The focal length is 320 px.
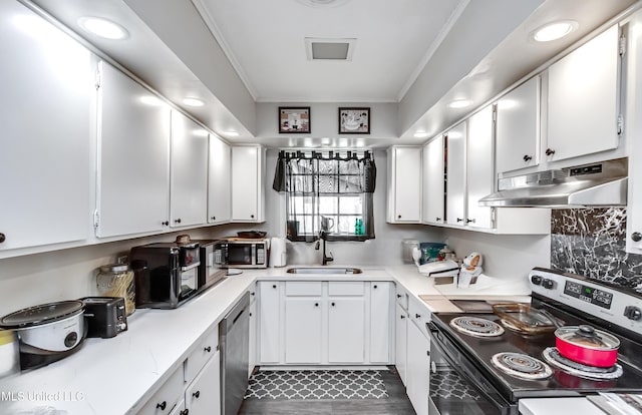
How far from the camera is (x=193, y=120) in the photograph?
2352mm

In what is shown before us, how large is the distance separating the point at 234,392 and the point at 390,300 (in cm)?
150

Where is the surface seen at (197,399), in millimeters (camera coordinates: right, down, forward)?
(-590, 915, 1537)

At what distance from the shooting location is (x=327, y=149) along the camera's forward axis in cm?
351

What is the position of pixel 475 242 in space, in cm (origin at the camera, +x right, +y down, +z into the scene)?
(135, 30, 281)

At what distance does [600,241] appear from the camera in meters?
1.60

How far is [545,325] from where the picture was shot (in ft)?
5.06

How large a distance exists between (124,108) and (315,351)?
2.45 m

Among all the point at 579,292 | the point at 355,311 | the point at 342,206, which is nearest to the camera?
the point at 579,292

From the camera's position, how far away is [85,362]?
123 centimetres

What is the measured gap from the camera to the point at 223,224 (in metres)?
3.29

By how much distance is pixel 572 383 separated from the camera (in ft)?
3.61

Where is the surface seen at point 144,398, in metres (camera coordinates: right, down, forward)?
(-0.57, 0.62, 1.04)

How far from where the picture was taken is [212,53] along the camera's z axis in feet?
6.30

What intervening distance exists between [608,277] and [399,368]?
5.85 feet

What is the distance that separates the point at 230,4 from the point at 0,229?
4.73 feet

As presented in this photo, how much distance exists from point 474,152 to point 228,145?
2.24m

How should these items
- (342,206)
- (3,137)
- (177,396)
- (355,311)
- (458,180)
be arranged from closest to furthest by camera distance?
(3,137) < (177,396) < (458,180) < (355,311) < (342,206)

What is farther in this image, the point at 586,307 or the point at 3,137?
the point at 586,307

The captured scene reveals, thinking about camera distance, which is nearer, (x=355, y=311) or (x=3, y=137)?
(x=3, y=137)

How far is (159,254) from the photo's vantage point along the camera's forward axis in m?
1.86

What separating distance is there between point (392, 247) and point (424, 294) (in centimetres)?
134

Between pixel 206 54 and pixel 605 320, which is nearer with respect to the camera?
pixel 605 320
